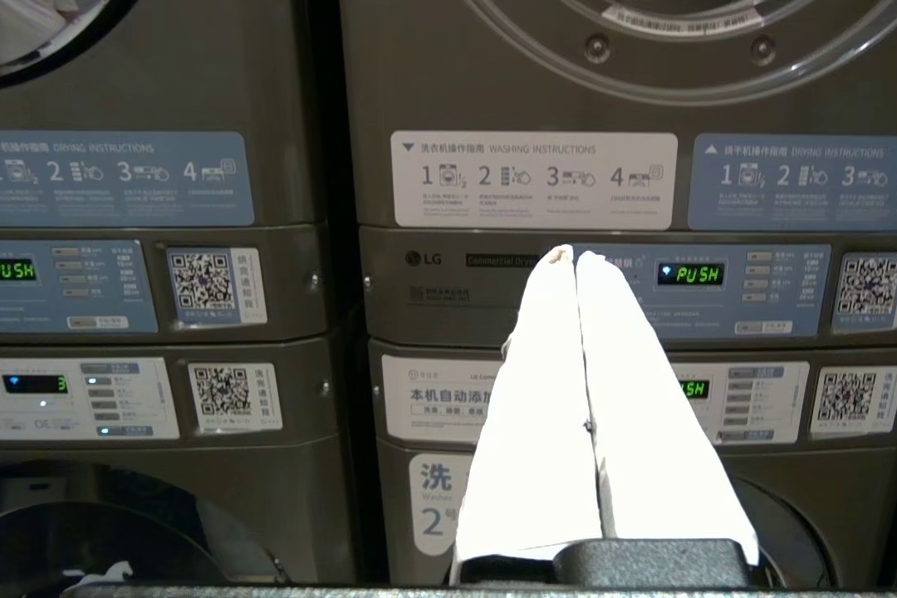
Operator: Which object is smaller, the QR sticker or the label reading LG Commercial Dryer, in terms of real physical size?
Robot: QR sticker
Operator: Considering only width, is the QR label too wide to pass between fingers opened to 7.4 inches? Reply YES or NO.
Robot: NO
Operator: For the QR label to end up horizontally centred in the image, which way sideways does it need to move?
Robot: right
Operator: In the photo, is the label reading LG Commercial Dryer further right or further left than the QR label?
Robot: right
